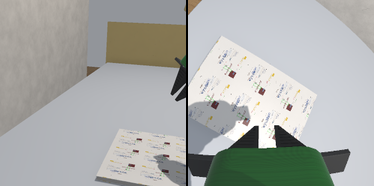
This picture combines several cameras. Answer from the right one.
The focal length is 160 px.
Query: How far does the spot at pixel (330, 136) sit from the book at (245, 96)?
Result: 23.3cm
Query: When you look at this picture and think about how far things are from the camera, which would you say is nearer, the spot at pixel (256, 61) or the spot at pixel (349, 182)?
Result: the spot at pixel (256, 61)
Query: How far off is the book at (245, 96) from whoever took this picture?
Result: 30.1cm
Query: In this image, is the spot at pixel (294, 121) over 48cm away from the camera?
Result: nope
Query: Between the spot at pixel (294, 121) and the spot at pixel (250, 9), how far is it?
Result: 28.0cm
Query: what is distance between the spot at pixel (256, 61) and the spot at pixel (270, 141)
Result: 16.5cm
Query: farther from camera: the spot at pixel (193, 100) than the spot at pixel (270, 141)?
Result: nope
